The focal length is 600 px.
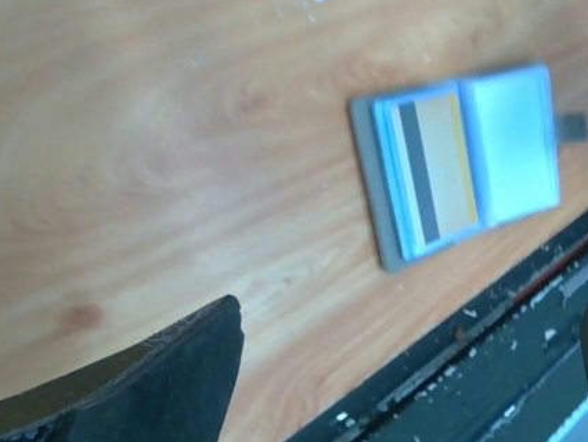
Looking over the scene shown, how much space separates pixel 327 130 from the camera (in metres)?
0.333

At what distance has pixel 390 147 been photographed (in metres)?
0.342

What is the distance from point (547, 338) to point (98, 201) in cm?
33.7

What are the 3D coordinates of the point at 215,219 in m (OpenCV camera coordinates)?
(-0.037, 0.000, 0.306)

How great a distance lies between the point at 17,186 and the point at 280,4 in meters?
0.149

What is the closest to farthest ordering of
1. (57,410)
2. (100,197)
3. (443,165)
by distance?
(57,410) < (100,197) < (443,165)

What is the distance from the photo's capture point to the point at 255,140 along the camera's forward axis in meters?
0.314

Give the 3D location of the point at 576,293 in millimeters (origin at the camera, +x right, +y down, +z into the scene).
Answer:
(231, 59, 457)

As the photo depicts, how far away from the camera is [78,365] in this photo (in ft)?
0.925

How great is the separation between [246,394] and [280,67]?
17.0cm

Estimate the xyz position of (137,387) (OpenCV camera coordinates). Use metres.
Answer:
(-0.023, 0.026, 0.098)

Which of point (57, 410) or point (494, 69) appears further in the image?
point (494, 69)

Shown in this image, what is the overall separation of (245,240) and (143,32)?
0.348ft

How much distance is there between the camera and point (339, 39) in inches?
13.11

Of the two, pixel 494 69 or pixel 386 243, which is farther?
pixel 494 69

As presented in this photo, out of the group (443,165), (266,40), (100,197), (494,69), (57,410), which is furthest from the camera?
(494,69)

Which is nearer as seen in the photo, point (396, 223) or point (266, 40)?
point (266, 40)

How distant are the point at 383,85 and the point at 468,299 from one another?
156 millimetres

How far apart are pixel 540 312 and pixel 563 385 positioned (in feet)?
0.233

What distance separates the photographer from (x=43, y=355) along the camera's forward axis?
27.5 centimetres

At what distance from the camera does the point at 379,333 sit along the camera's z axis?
0.360 m

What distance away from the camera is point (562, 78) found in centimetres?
42.7

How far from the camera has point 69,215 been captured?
27.6 centimetres
